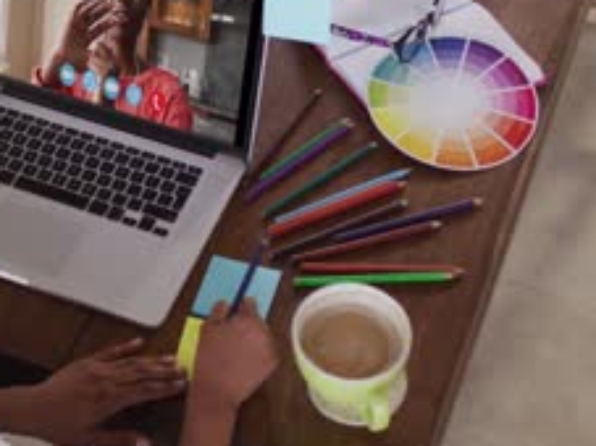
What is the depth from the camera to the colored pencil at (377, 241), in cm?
127.6
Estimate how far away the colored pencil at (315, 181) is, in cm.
133.2
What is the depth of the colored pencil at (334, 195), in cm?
131.5
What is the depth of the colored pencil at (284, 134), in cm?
137.1
